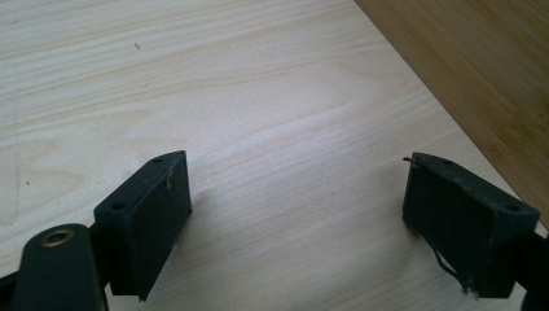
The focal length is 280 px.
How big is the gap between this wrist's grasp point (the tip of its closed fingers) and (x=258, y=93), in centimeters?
4.1

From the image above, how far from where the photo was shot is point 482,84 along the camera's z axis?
0.338 ft

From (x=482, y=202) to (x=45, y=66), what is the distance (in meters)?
0.18

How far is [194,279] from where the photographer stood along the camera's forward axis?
0.09 meters

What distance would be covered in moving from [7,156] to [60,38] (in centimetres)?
7.0

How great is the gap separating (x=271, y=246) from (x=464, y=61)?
0.10 meters

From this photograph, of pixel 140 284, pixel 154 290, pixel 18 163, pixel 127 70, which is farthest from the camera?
pixel 127 70

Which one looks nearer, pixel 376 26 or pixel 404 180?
pixel 404 180

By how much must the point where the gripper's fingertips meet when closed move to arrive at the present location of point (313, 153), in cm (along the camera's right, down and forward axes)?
(0.6, -0.8, -0.1)

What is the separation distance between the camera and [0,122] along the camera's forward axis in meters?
0.12

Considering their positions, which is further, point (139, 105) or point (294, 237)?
point (139, 105)

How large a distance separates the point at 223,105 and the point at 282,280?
0.07 metres

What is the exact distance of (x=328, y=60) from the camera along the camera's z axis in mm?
137

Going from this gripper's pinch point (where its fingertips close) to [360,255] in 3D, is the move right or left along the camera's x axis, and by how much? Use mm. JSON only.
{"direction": "right", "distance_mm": 19}

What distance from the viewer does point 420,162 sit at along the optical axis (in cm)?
8.2

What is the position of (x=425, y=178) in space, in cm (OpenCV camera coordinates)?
(4.3, 0.6, 8.0)

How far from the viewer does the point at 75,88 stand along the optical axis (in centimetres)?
12.9

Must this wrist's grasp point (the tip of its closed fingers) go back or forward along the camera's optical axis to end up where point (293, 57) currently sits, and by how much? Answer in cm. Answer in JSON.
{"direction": "forward", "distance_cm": 2.4}

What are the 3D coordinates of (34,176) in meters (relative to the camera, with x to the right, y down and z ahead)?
(-0.093, 0.008, 0.108)

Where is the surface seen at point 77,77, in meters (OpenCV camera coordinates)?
(-0.094, -0.037, 0.133)

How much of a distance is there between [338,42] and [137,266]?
132 millimetres

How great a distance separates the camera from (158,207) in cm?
7.2

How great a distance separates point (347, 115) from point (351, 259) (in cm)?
5.9

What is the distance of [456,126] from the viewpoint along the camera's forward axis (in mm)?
119

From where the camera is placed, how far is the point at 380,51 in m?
0.14

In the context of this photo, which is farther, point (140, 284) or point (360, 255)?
point (360, 255)

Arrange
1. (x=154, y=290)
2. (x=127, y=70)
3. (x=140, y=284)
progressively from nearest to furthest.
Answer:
(x=140, y=284)
(x=154, y=290)
(x=127, y=70)
